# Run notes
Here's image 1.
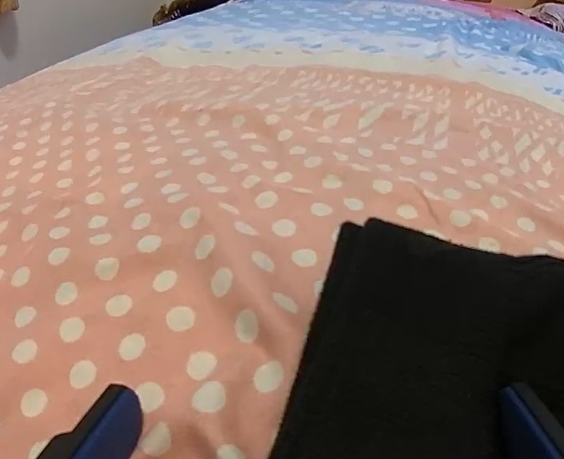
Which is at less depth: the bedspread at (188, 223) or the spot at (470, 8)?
bedspread at (188, 223)
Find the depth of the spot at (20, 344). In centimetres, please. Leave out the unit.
12.3
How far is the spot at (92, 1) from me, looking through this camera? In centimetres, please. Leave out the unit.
143.1
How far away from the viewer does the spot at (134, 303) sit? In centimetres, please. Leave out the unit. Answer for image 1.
13.8
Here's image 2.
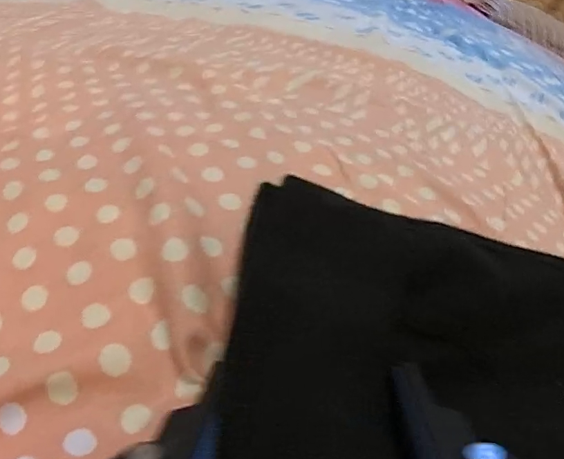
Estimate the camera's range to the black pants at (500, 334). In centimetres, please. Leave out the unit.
12.3
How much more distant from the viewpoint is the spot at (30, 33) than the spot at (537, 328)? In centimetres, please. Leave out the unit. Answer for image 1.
109.6
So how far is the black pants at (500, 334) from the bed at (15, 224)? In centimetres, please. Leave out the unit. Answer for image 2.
18.2
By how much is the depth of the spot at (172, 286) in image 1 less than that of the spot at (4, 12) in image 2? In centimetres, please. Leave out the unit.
20.6
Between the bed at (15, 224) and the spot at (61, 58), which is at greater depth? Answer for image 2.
spot at (61, 58)
